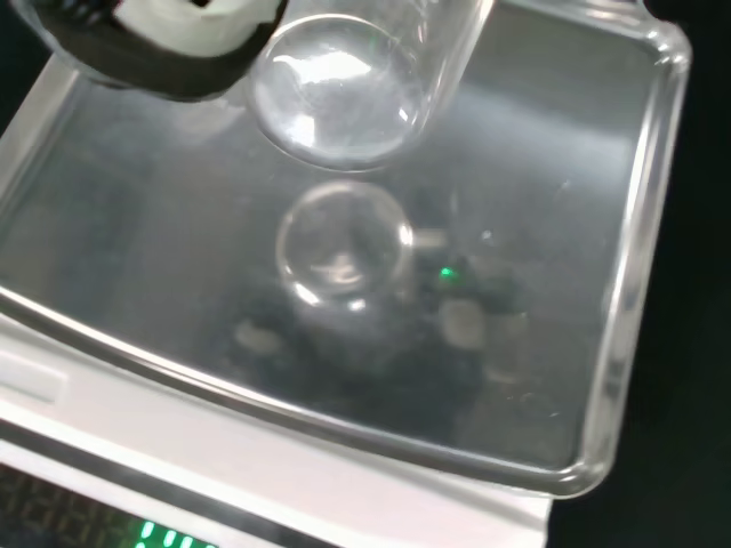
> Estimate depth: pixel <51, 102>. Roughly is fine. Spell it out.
twenty-one centimetres
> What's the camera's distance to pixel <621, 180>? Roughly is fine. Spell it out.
twenty-one centimetres
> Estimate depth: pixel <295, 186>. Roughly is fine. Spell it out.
twenty-one centimetres
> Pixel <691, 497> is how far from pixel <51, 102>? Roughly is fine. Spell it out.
twenty-two centimetres
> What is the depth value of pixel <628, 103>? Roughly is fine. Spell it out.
twenty-two centimetres
